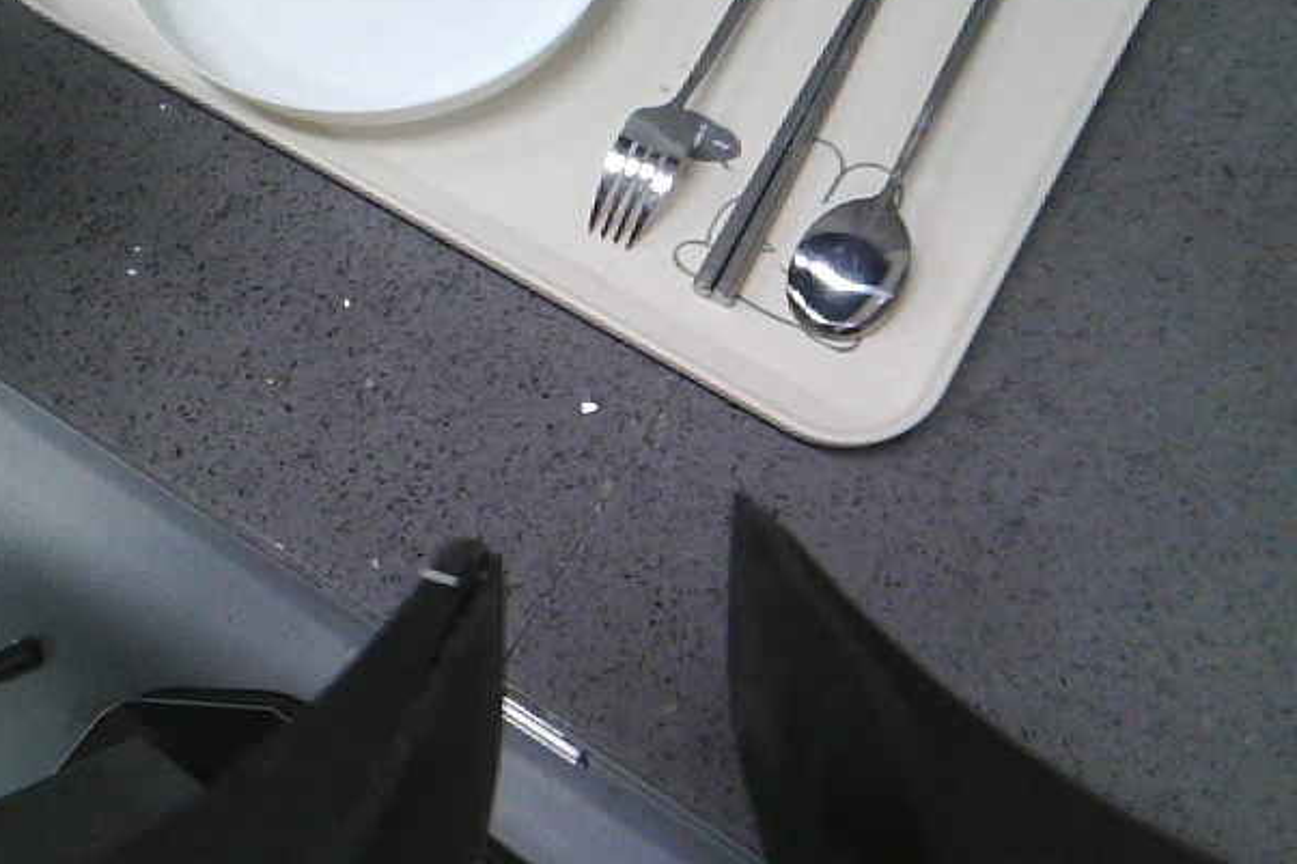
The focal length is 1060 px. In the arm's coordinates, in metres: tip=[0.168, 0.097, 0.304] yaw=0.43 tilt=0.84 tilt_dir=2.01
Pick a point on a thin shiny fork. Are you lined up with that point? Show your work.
Thin shiny fork: at (662, 136)
Where the gripper would land if lowered straight down: (642, 771)
Error right in the image ≈ 0.013 m
Error up in the image ≈ 0.197 m
Image right, in the arm's axes = (cos(yaw), sin(yaw)) = (cos(0.43), sin(0.43)) = (0.909, 0.417)
Image up, in the arm's axes = (-sin(yaw), cos(yaw)) = (-0.417, 0.909)
Move = error right × image right + error up × image up = 0.013 × (0.909, 0.417) + 0.197 × (-0.417, 0.909) = (-0.070, 0.184) m
Target = tip + move = (0.168, 0.097) + (-0.070, 0.184) = (0.098, 0.281) m
Length of the move = √((-0.070)² + 0.184²) = 0.197 m
Lined up (within 0.02 m)? 0.197 ≥ 0.02, so no
